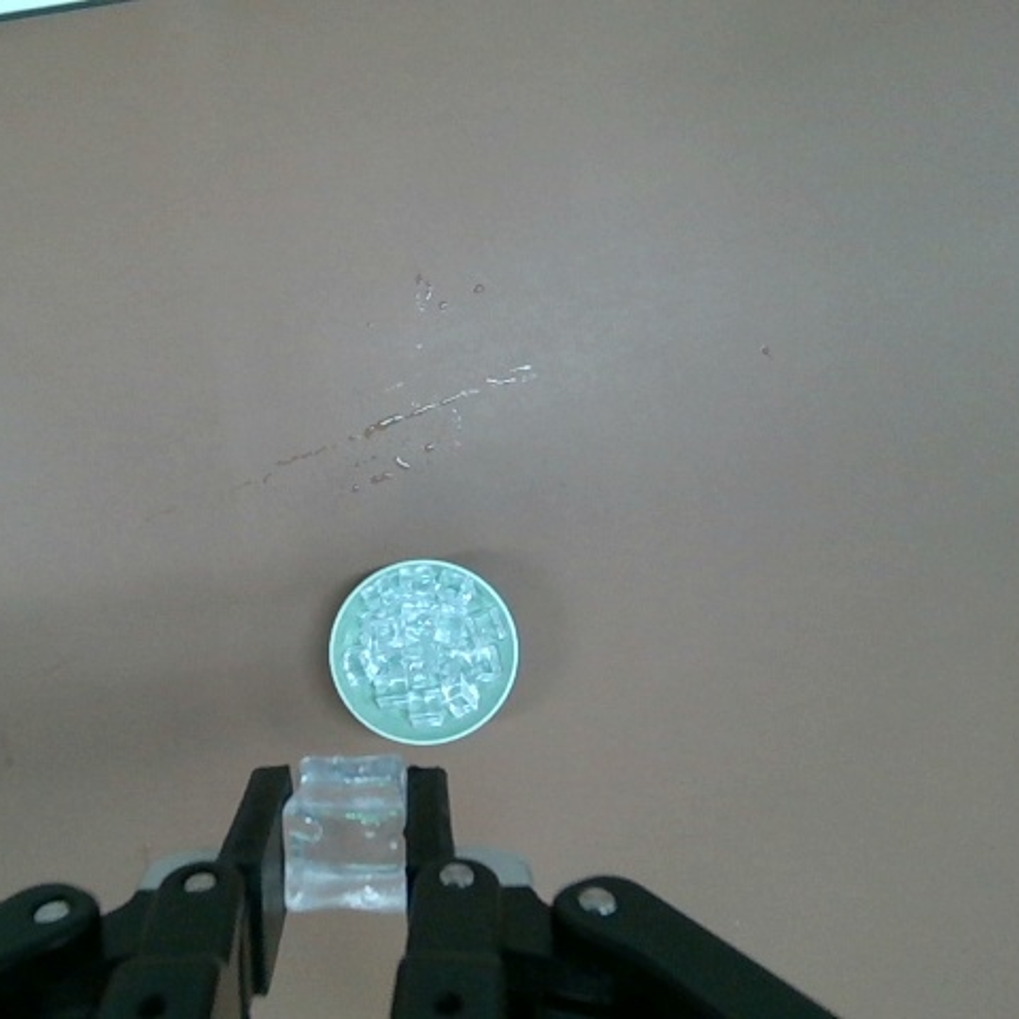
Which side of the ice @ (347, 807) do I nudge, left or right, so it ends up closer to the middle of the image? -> left
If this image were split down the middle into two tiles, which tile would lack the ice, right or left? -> right
